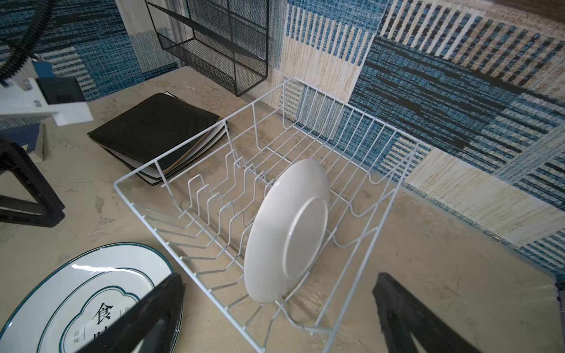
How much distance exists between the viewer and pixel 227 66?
63.3cm

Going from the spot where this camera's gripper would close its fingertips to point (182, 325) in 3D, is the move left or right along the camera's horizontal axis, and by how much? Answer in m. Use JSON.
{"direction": "left", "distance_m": 0.140}

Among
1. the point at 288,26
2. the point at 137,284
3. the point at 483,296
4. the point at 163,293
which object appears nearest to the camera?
the point at 163,293

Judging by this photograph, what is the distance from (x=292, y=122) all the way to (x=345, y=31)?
0.857 ft

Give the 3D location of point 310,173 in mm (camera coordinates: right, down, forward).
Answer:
(39, -1, 254)

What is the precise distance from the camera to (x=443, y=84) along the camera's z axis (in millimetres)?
370

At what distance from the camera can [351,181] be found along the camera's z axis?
483 millimetres

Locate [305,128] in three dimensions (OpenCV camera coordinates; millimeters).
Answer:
(78, -132, 611)

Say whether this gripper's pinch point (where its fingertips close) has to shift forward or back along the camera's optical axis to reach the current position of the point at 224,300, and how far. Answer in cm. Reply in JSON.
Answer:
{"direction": "forward", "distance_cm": 21.6}

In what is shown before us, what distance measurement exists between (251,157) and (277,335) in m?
0.336

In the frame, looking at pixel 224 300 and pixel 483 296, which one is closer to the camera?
pixel 224 300

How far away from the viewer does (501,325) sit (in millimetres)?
332

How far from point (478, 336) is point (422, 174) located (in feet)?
0.959

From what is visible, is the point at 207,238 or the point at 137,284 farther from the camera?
the point at 207,238

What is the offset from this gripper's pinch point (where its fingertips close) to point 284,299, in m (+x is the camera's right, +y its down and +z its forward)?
(0.009, 0.137, 0.225)

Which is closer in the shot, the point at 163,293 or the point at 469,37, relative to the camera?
the point at 163,293

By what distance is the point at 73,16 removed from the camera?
19.69 inches

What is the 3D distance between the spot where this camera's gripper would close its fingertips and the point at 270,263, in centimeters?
13.8

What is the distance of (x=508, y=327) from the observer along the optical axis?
0.332 meters

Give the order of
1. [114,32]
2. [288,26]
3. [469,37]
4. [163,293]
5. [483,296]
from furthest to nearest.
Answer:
1. [114,32]
2. [288,26]
3. [483,296]
4. [469,37]
5. [163,293]

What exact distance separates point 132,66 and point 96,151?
35.7 cm

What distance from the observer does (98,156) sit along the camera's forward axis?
0.446 metres

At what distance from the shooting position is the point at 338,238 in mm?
391

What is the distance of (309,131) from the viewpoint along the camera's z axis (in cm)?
60.5

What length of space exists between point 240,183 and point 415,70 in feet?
1.350

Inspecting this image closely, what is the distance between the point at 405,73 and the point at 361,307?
1.357 feet

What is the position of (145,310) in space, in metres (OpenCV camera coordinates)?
(-0.048, 0.046, 0.072)
